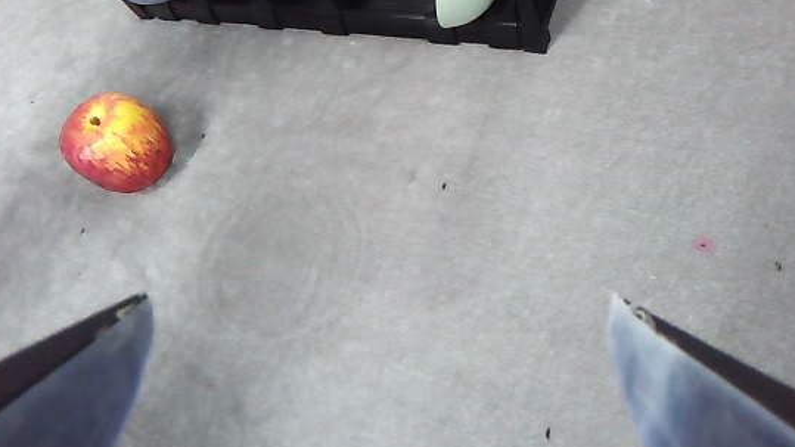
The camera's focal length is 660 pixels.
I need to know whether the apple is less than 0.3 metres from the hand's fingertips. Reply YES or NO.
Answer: NO.
